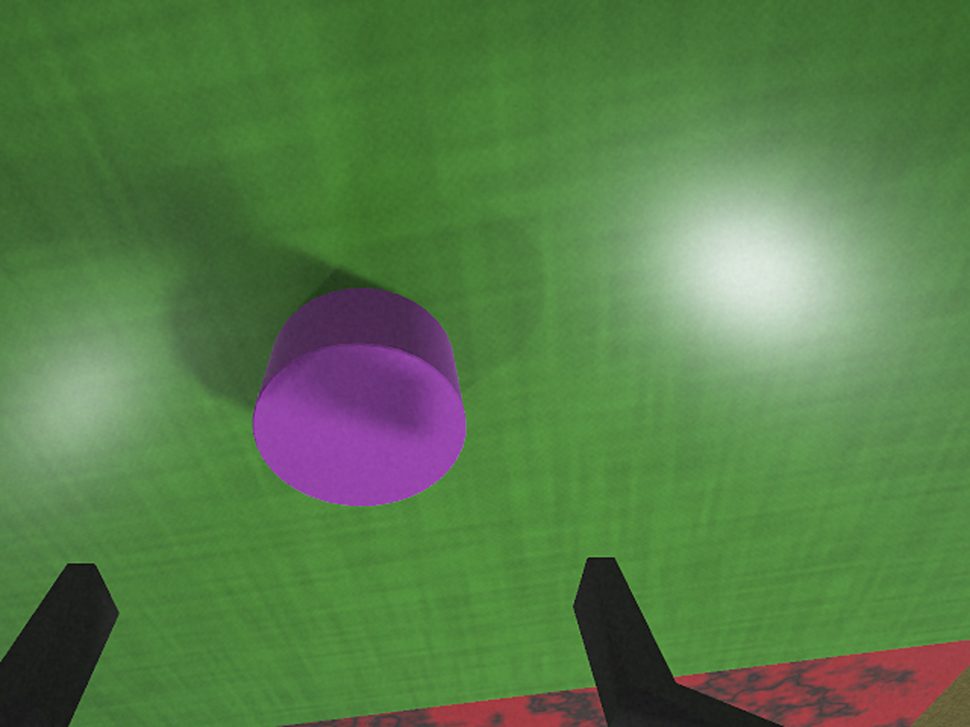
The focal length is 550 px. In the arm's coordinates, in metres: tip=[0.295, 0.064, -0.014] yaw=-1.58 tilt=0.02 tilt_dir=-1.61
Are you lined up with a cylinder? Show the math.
Cylinder: pixel (359, 400)
Going straight down, the gripper lands at: (353, 459)
Gap right in the picture ≈ 0.002 m
Gap up in the picture ≈ 0.017 m
Picture right, in the arm's axes = (cos(yaw), sin(yaw)) = (cos(-1.58), sin(-1.58)) = (-0.009, -1.000)
Picture up, in the arm's axes = (-sin(yaw), cos(yaw)) = (1.000, -0.009)
Move = gap right × picture right + gap up × picture up = 0.002 × (-0.009, -1.000) + 0.017 × (1.000, -0.009) = (0.017, -0.002) m
Goal = tip + move = (0.295, 0.064) + (0.017, -0.002) = (0.312, 0.062) m
Distance to move = √(0.017² + (-0.002)²) = 0.017 m
Lined up (within 0.02 m)? 0.017 < 0.02, so yes
